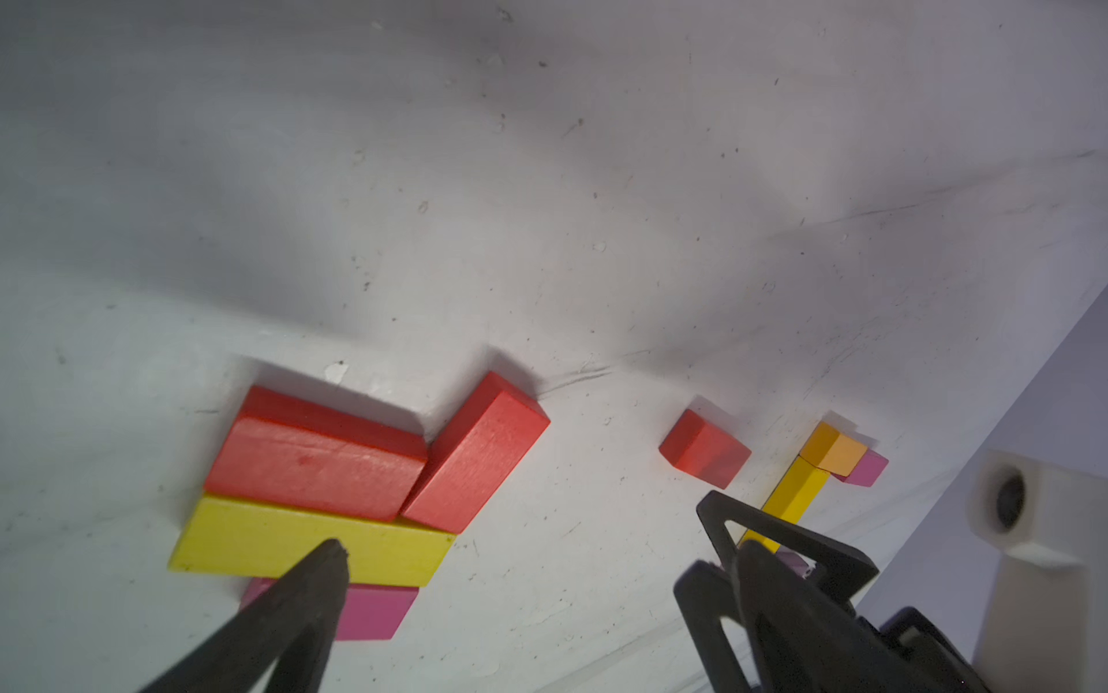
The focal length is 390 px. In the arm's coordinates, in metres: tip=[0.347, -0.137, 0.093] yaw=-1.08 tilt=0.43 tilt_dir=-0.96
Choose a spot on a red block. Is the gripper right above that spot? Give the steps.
Red block: at (498, 424)
Spot straight below the gripper: (477, 421)
Error right in the image ~ 0.007 m
Error up in the image ~ -0.004 m
Image right, in the arm's axes = (cos(yaw), sin(yaw)) = (cos(-1.08), sin(-1.08)) = (0.471, -0.882)
Image up, in the arm's axes = (-sin(yaw), cos(yaw)) = (0.882, 0.471)
Move = error right * image right + error up * image up = 0.007 * (0.471, -0.882) + (-0.004) * (0.882, 0.471) = (0.000, -0.008) m
Target = tip + move = (0.347, -0.137) + (0.000, -0.008) = (0.347, -0.145) m
Length of the move = sqrt(0.000**2 + (-0.008)**2) = 0.008 m
Lined up (within 0.02 m)? 0.008 < 0.02, so yes
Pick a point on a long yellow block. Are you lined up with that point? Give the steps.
Long yellow block: at (240, 537)
Spot straight below the gripper: (477, 421)
Error right in the image ~ -0.080 m
Error up in the image ~ -0.021 m
Image right, in the arm's axes = (cos(yaw), sin(yaw)) = (cos(-1.08), sin(-1.08)) = (0.471, -0.882)
Image up, in the arm's axes = (-sin(yaw), cos(yaw)) = (0.882, 0.471)
Move = error right * image right + error up * image up = -0.080 * (0.471, -0.882) + (-0.021) * (0.882, 0.471) = (-0.056, 0.061) m
Target = tip + move = (0.347, -0.137) + (-0.056, 0.061) = (0.291, -0.076) m
Length of the move = sqrt((-0.056)**2 + 0.061**2) = 0.083 m
Lined up (within 0.02 m)? 0.083 >= 0.02, so no
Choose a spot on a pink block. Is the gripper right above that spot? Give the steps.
Pink block: at (871, 465)
Spot straight below the gripper: (477, 421)
Error right in the image ~ 0.335 m
Error up in the image ~ -0.143 m
Image right, in the arm's axes = (cos(yaw), sin(yaw)) = (cos(-1.08), sin(-1.08)) = (0.471, -0.882)
Image up, in the arm's axes = (-sin(yaw), cos(yaw)) = (0.882, 0.471)
Move = error right * image right + error up * image up = 0.335 * (0.471, -0.882) + (-0.143) * (0.882, 0.471) = (0.032, -0.363) m
Target = tip + move = (0.347, -0.137) + (0.032, -0.363) = (0.379, -0.500) m
Length of the move = sqrt(0.032**2 + (-0.363)**2) = 0.364 m
Lined up (within 0.02 m)? 0.364 >= 0.02, so no
